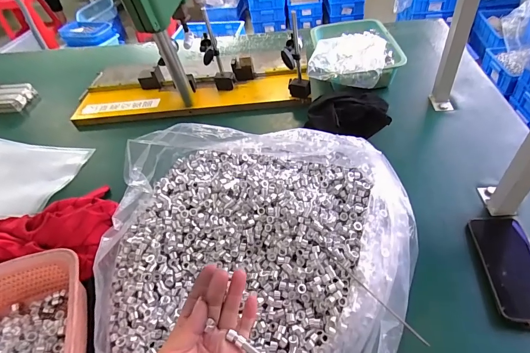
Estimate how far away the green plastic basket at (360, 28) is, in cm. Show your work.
Edges: (311, 29), (391, 82)
Real size ≈ 24.8 cm
Size in the image = √((391 − 311)² + (82 − 29)²) = 96 px
Focal length ≈ 320 px
Distance = focal length × real size / size in the image = 320 × 24.8 / 96 = 82.7 cm
